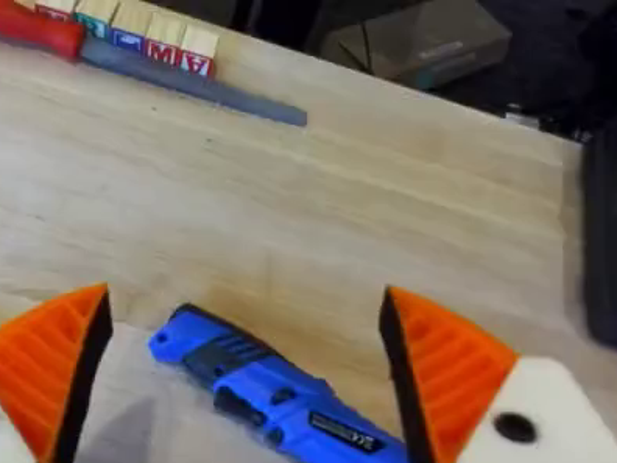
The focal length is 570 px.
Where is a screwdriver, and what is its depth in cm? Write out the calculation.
Pixel: (290, 409)
Edges: (274, 447), (322, 381)
Apparent size = sqrt((322 - 274)**2 + (447 - 381)**2) = 82 px
True size ~ 5.2 cm
Distance = focal length * true size / apparent size = 570 * 5.2 / 82 = 36.1 cm
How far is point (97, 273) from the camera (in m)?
0.41
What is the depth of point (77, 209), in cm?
42.9
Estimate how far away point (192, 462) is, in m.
0.37
